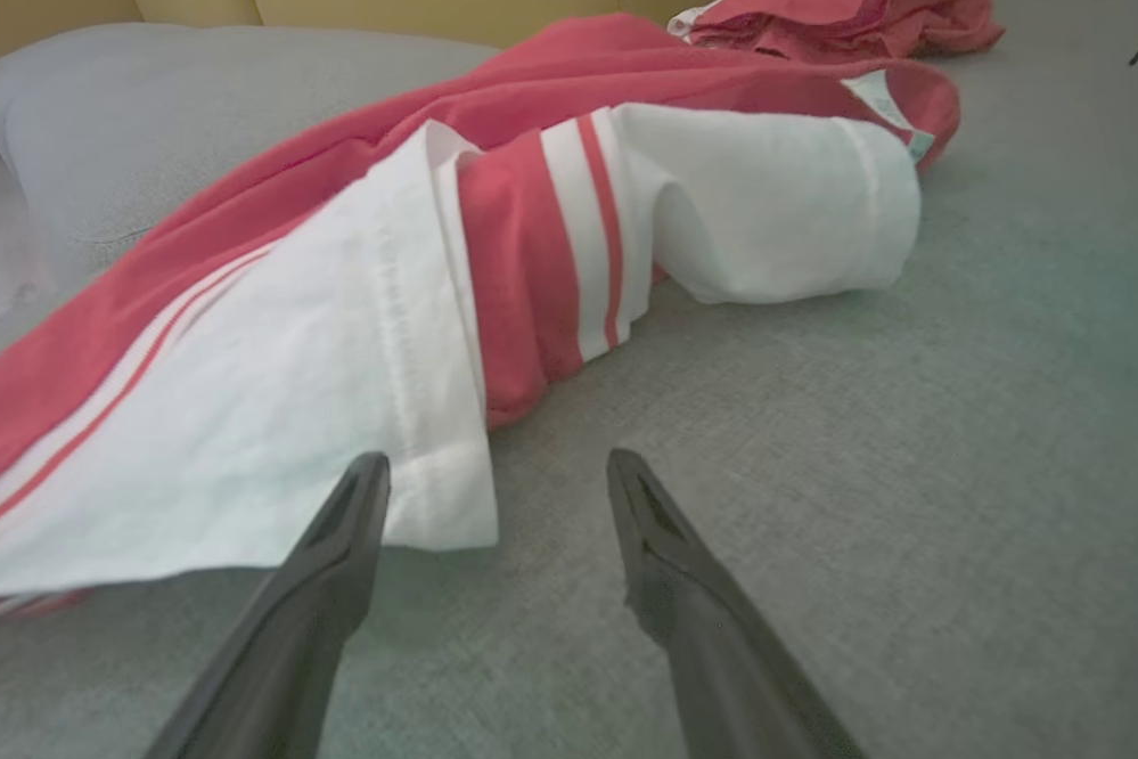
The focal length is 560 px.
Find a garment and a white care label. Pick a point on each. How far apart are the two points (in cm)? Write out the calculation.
Garment: pixel (128, 457), depth ≈ 11.4 cm
White care label: pixel (873, 89), depth ≈ 18.9 cm
Gap in the image plane ≈ 24.4 cm
Depth gap = 18.9 - 11.4 = 7.5 cm
Distance = √(gap in the image plane² + depth gap²) = √(24.4² + 7.5²) = 25.5 cm
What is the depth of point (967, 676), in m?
0.105
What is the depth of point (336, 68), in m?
0.602
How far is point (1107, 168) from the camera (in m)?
0.226
